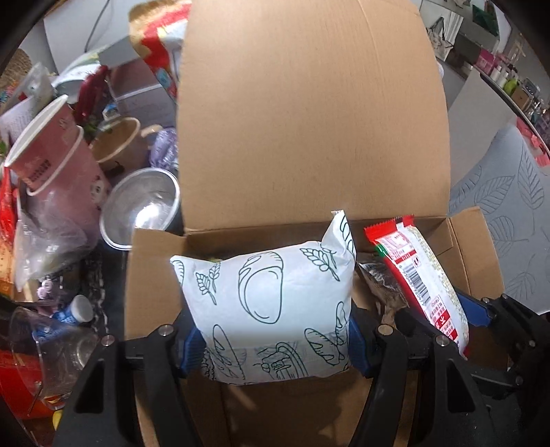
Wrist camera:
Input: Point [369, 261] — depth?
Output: 19.7 centimeters.
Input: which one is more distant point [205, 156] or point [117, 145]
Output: Point [117, 145].
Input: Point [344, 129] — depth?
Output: 12.0 centimeters.
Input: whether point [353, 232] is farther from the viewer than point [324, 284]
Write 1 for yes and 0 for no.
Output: 1
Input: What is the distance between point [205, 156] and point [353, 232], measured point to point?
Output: 12.1 centimeters.
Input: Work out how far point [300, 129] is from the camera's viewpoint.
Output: 11.8 centimeters.
